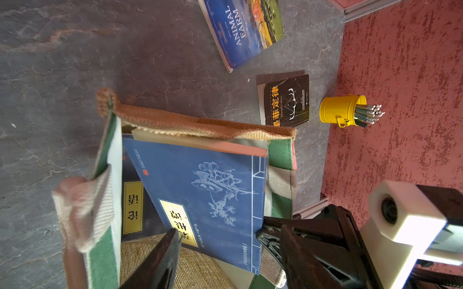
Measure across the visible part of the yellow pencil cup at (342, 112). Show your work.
Actual size ~ 9.9 cm
Edge pixels: (341, 96), (344, 126)
Size in the image = sqrt((344 - 341)**2 + (126 - 96)**2) = 30 px
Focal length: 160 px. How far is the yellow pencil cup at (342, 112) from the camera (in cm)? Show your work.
Distance = focal length * actual size / size in the image = 160 * 9.9 / 30 = 52.8 cm
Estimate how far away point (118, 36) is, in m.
0.26
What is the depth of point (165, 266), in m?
0.07
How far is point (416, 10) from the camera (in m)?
0.50
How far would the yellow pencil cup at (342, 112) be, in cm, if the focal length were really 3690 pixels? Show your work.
Distance = focal length * actual size / size in the image = 3690 * 9.9 / 30 = 1217.7 cm
